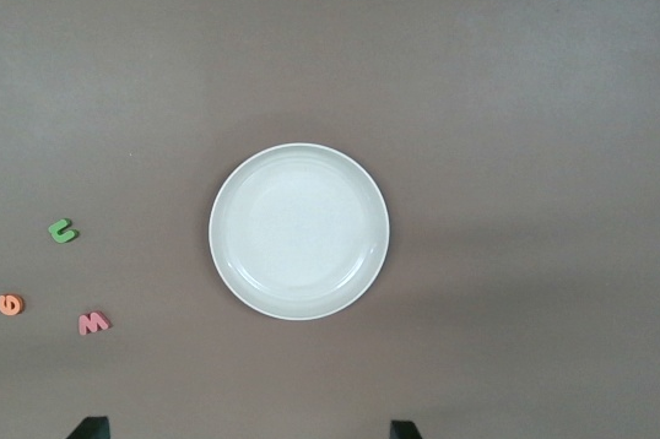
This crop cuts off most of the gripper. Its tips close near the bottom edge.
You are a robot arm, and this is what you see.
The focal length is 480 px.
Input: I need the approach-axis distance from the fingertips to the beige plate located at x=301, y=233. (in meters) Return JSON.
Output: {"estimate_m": 0.383}
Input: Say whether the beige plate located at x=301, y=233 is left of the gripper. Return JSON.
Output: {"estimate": false}
